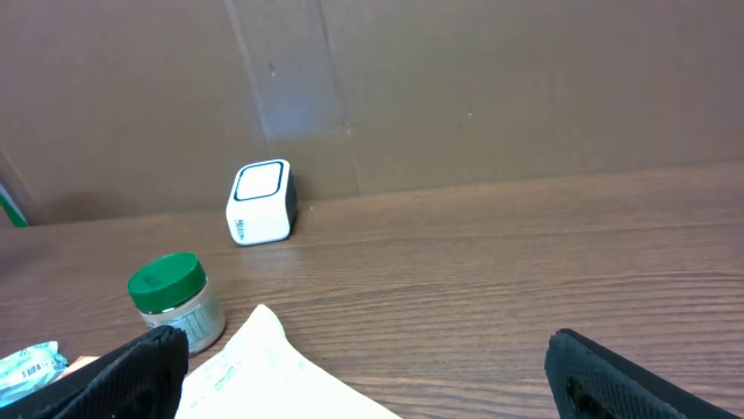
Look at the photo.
The gap between the jaw tips and the teal packet near [35, 366] is about 17.1 inches.
